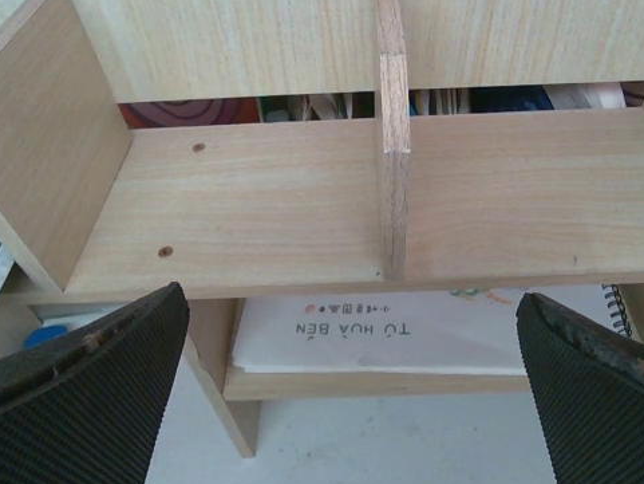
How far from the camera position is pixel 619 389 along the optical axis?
9.0 centimetres

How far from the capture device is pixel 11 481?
3.08 inches

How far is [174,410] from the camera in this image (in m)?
0.514

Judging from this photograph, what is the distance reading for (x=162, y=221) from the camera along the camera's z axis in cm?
32.8

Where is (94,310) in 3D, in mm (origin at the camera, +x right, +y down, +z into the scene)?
(-249, 75, 597)

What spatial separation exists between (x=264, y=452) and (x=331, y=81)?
0.326 metres

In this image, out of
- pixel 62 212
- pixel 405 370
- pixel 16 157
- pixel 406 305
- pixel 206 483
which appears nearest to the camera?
pixel 16 157

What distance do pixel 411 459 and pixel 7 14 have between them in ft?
1.443

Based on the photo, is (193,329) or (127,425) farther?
(193,329)

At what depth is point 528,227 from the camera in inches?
11.61

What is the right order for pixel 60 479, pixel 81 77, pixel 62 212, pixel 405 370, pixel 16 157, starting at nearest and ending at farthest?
pixel 60 479
pixel 16 157
pixel 62 212
pixel 81 77
pixel 405 370

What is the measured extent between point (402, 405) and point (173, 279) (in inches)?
11.21

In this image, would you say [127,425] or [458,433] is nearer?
[127,425]

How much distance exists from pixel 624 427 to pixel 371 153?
281mm

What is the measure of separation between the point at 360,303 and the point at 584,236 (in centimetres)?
17.4

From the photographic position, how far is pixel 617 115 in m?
0.355

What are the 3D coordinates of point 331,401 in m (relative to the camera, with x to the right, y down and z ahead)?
(0.009, 0.151, 0.503)

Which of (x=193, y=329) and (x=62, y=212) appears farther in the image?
(x=193, y=329)

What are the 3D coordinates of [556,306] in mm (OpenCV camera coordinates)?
(57, 16, 125)

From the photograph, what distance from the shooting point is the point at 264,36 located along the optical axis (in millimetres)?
323

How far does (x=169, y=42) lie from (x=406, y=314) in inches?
9.63

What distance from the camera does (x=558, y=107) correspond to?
0.435m

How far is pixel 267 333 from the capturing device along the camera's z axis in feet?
1.314
